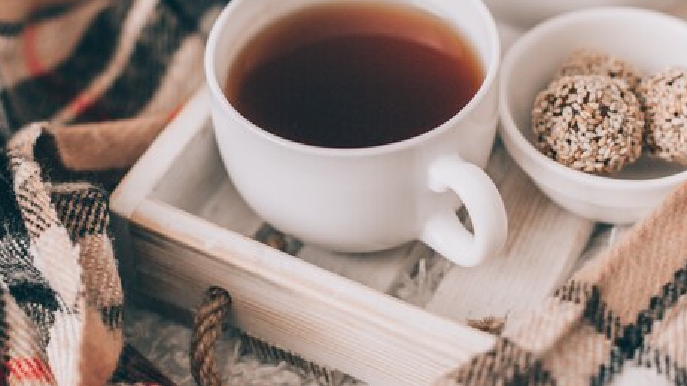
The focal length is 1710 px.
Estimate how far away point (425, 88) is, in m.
0.610
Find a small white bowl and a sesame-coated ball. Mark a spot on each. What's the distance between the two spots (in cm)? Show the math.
Small white bowl: at (648, 58), depth ≈ 63.3 cm
Sesame-coated ball: at (589, 122), depth ≈ 58.8 cm
Offset in the image plane ≈ 3.7 cm
Depth offset = 63.3 - 58.8 = 4.5 cm
Straight-line distance = √(offset in the image plane² + depth offset²) = √(3.7² + 4.5²) = 5.8 cm
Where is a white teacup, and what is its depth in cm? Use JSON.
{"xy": [371, 172], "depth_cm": 55.0}
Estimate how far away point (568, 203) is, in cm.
59.8
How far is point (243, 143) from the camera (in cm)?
56.5
